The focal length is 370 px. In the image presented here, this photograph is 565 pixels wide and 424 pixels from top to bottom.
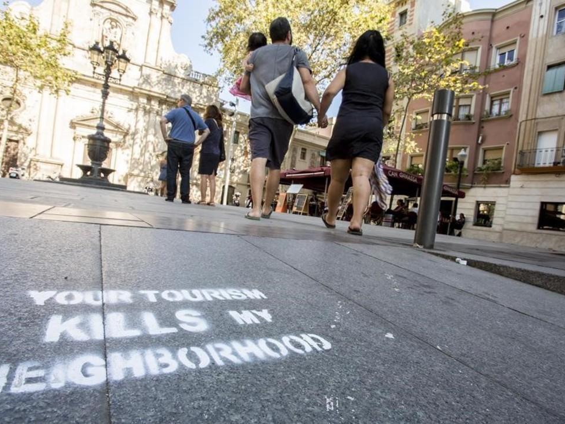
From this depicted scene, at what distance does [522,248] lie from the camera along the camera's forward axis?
20.6 feet

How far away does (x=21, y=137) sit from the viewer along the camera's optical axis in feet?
77.4

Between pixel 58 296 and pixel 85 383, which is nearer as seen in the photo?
pixel 85 383

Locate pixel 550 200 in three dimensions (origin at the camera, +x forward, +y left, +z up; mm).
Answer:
(16737, -11743, 487)

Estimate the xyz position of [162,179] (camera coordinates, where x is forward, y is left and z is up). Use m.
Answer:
(11.49, 3.73, 1.01)

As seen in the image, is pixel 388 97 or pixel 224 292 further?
pixel 388 97

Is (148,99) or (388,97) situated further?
(148,99)

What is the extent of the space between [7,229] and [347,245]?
1.66 metres

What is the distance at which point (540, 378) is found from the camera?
886 mm

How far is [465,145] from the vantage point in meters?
20.8

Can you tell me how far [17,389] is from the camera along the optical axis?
531mm

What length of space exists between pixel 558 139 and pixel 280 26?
1812 centimetres

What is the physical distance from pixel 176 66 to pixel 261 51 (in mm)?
27597

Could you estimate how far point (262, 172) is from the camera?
3.61 m

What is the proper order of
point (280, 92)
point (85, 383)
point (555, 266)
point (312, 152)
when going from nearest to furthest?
point (85, 383), point (555, 266), point (280, 92), point (312, 152)

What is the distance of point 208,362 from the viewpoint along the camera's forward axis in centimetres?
69

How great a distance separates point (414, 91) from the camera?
1694cm

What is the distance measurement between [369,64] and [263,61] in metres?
1.00

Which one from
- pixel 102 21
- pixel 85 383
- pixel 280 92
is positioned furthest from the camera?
pixel 102 21

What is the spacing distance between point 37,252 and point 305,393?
2.85 ft

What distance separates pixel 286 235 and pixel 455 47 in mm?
17272

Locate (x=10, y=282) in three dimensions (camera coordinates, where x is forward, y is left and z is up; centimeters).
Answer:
(84, 62, -16)

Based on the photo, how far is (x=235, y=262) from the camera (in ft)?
4.46
